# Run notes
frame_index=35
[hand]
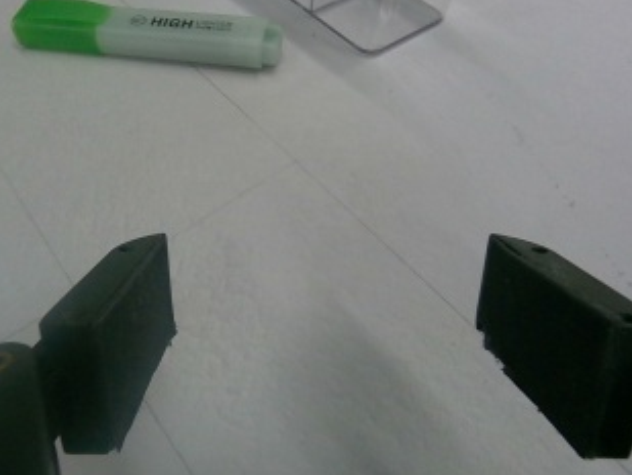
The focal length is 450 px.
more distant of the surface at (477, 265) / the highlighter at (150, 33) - The highlighter at (150, 33)
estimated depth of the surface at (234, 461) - 12.1cm
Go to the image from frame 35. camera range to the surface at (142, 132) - 17.9cm
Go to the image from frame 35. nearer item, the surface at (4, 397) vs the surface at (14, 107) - The surface at (4, 397)
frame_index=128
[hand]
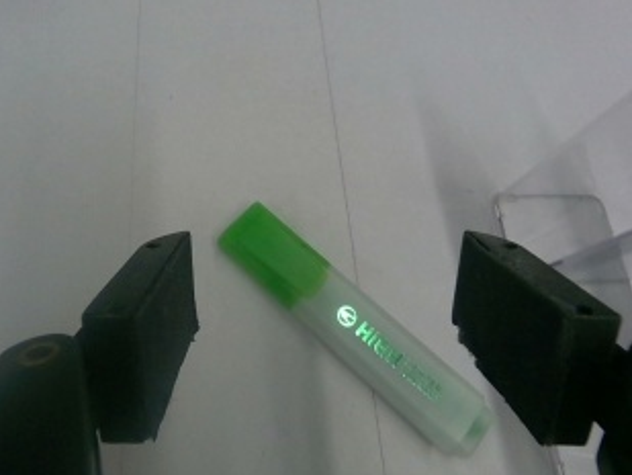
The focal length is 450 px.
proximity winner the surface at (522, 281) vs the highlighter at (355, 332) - The surface at (522, 281)
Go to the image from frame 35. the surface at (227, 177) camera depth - 17.1cm
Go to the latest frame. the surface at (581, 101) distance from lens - 24.3cm
